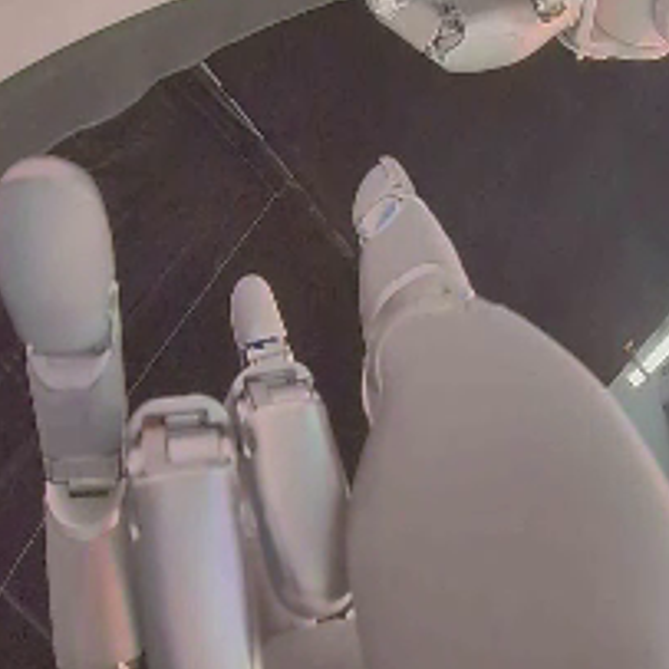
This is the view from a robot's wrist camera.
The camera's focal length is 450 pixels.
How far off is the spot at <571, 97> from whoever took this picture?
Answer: Roughly 92.3 centimetres from the viewpoint.
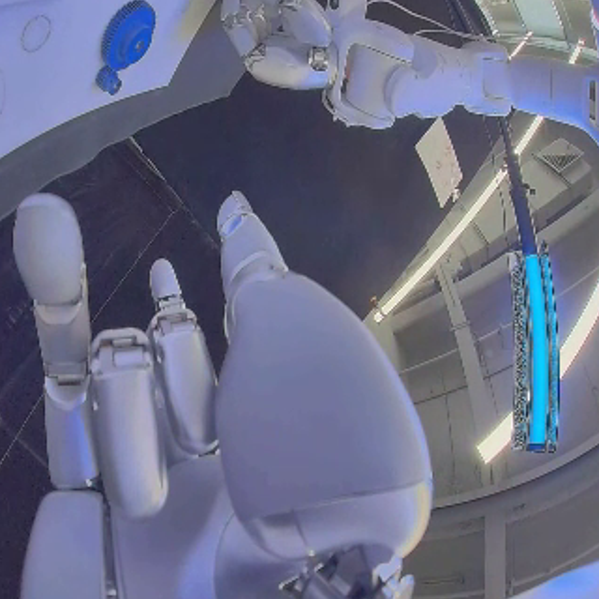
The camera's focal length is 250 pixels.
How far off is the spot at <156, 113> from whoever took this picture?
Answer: Roughly 36.0 centimetres from the viewpoint.
